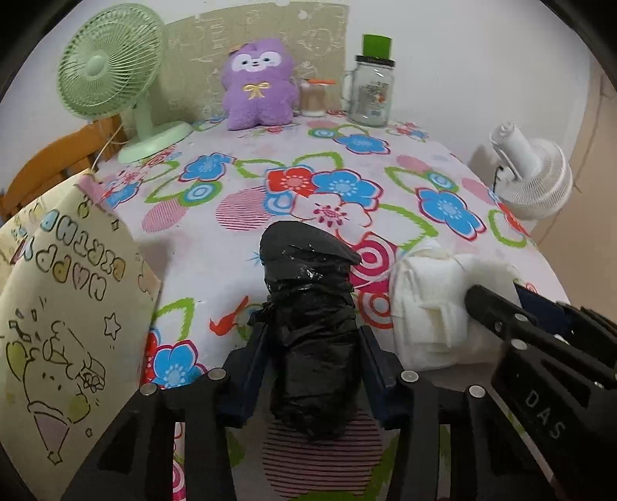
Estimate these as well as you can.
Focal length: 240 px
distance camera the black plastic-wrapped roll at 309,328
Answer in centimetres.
about 10.2 centimeters
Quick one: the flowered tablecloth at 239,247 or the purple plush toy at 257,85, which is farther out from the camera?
the purple plush toy
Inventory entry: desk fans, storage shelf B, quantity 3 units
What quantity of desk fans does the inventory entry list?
The entry lists 3 units.
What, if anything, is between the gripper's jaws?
A bundle wrapped in black plastic
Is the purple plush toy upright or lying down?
The purple plush toy is upright.
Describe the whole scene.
A table covered with a colourful flowered cloth holds a bundle wrapped in black plastic, a white bundle, a purple plush toy, and two small containers at the back. A green fan stands at the back left, and a white fan is near the right edge of the table. Black gripper parts show at the bottom and right, and a cream item with cartoon drawings is on the left.
